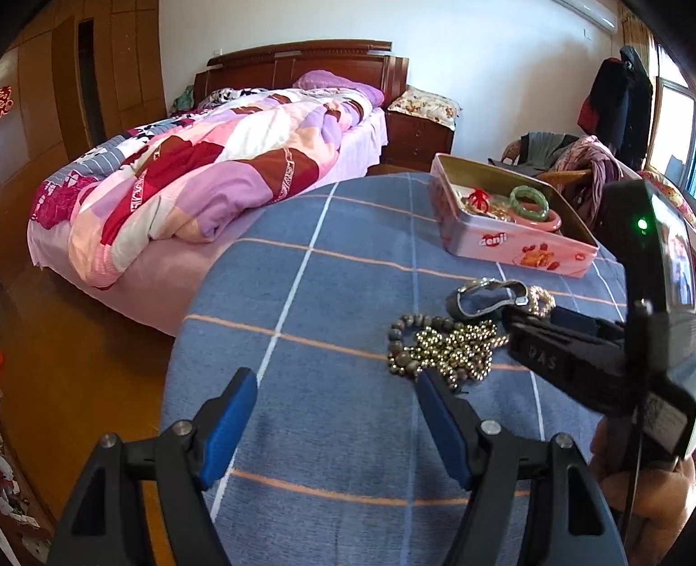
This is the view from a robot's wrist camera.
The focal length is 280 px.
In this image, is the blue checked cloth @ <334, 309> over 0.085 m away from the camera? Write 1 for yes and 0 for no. 1
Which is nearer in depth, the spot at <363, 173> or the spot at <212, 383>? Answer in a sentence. Comparing how far the spot at <363, 173> and the spot at <212, 383> are from the camera, the nearer is the spot at <212, 383>.
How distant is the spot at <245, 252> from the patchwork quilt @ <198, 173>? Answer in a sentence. The straight-line distance between the patchwork quilt @ <198, 173> and the spot at <245, 252> is 0.391 m.
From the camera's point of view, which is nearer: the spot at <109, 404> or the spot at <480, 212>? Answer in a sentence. Between the spot at <109, 404> and the spot at <480, 212>, the one that comes first in depth is the spot at <480, 212>.
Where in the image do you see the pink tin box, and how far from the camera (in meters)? <519, 245>, 0.234 m
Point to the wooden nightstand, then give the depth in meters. <418, 132>, 1.803 m
